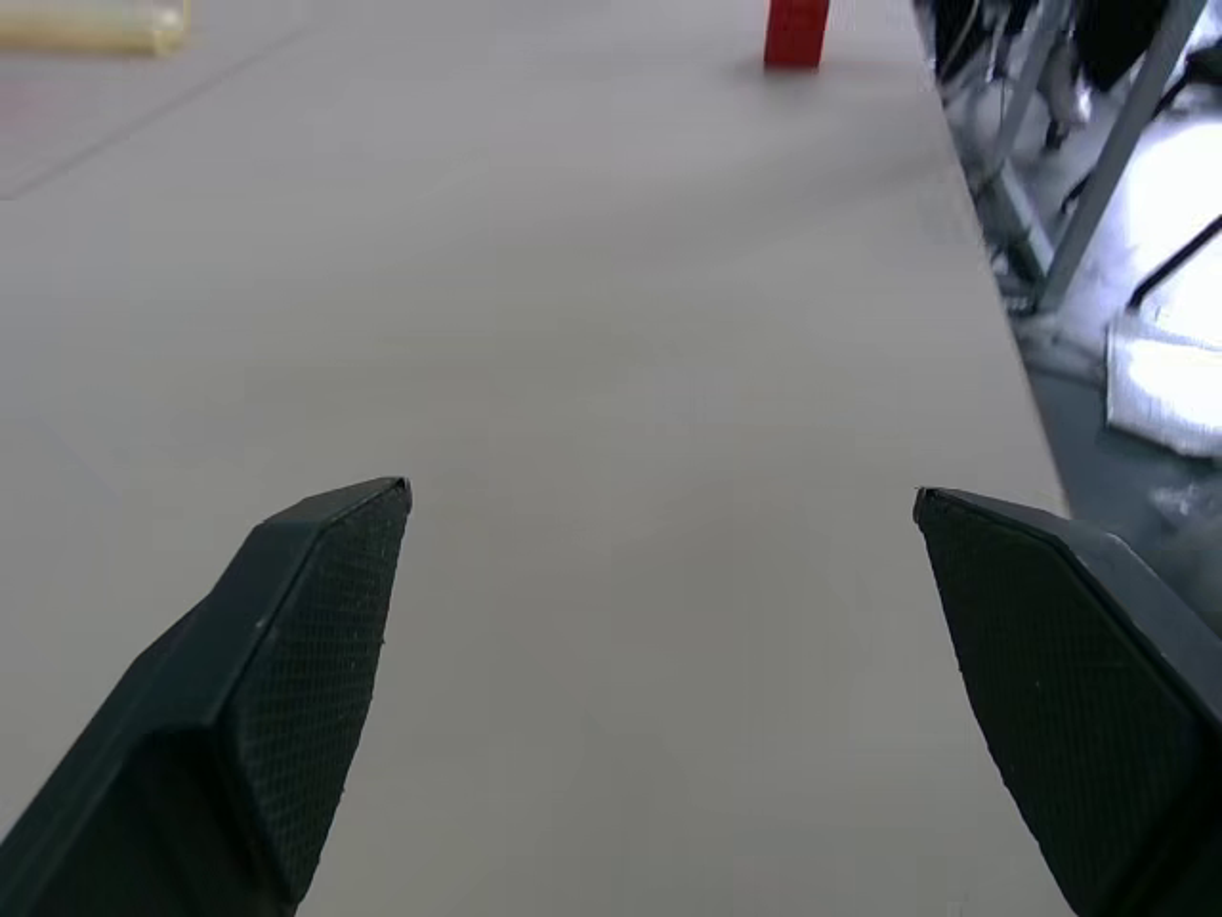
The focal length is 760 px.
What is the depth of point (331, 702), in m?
0.07
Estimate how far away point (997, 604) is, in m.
0.08
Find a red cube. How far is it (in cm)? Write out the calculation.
Location: (797, 31)
Edges: (765, 31), (824, 37)
Span in pixels = √((824 − 765)² + (37 − 31)²) = 59 px
Real span ≈ 3.4 cm
Distance from the camera = focal length × real span ÷ span in pixels = 760 × 3.4 ÷ 59 = 43.8 cm
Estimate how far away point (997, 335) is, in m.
0.25
